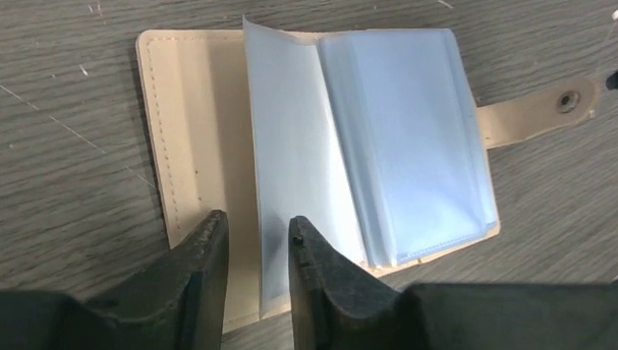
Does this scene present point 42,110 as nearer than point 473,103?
Yes

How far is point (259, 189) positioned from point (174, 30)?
0.064 meters

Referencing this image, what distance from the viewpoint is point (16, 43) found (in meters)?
0.128

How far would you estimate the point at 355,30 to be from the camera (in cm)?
19.8

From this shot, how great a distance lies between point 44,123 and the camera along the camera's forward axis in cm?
12.9

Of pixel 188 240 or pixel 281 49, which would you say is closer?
pixel 188 240

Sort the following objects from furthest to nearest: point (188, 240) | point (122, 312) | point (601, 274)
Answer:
point (601, 274), point (188, 240), point (122, 312)

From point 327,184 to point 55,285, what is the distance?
9.8cm

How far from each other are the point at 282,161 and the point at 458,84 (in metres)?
0.103

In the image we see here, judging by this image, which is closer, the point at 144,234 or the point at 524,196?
the point at 144,234

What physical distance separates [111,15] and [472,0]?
0.610ft

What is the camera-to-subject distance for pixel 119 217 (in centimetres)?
13.7

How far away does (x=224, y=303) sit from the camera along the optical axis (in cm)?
14.9

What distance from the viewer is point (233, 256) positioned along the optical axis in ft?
0.495

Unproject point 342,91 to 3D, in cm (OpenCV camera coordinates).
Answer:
(1.3, -3.4, 17.8)

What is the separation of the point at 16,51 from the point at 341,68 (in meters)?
0.116

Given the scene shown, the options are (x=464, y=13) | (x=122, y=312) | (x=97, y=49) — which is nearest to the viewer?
(x=122, y=312)

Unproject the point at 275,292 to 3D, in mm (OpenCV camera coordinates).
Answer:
(-12, 41, 151)

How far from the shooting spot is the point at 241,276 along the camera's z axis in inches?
5.99

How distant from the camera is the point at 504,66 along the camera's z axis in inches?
9.71

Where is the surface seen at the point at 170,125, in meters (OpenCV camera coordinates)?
(-0.047, -0.017, 0.144)

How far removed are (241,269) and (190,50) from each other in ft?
0.258

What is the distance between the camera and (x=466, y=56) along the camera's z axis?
0.233 m
